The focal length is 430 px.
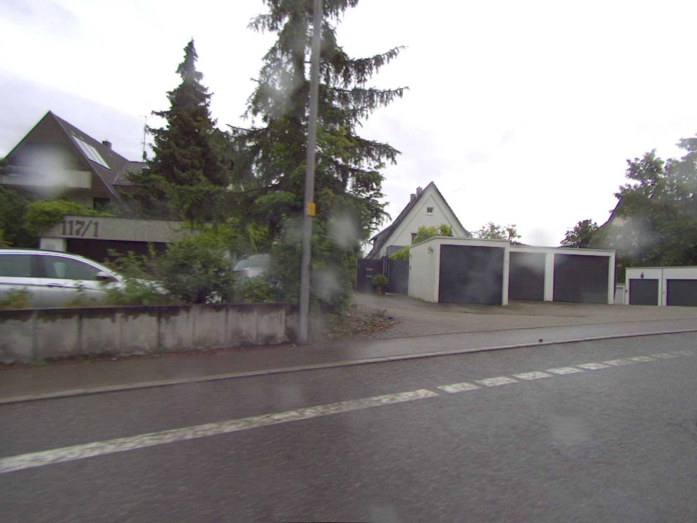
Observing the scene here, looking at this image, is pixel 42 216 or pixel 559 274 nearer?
pixel 42 216

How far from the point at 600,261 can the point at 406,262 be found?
29.6ft

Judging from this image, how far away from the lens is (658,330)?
10.2 m

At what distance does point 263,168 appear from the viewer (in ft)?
31.0

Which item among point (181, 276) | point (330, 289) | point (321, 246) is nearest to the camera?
point (181, 276)

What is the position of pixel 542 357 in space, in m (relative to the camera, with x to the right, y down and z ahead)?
(3.02, 1.44, 6.85)

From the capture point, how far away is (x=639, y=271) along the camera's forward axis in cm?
3009

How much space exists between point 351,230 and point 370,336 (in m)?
2.61

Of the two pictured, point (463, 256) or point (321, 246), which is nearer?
point (321, 246)

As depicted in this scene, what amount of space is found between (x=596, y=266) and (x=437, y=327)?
1517 centimetres

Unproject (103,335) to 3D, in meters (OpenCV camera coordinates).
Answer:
(-3.36, 0.97, 5.72)

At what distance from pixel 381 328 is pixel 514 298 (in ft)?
40.1

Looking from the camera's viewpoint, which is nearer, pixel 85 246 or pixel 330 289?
pixel 330 289

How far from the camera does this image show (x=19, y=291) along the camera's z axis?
220 inches

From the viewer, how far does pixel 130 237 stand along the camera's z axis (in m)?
14.8

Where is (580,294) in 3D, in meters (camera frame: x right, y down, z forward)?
(10.79, 1.50, 20.58)

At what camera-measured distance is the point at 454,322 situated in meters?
9.73

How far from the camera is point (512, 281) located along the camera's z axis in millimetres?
20409

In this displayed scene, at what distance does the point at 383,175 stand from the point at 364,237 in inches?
62.5

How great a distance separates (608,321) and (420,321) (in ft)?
17.3

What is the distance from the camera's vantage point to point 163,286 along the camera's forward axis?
258 inches

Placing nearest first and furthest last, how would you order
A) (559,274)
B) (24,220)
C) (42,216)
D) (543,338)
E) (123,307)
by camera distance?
(123,307) < (543,338) < (42,216) < (24,220) < (559,274)

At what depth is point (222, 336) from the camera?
6.60 m
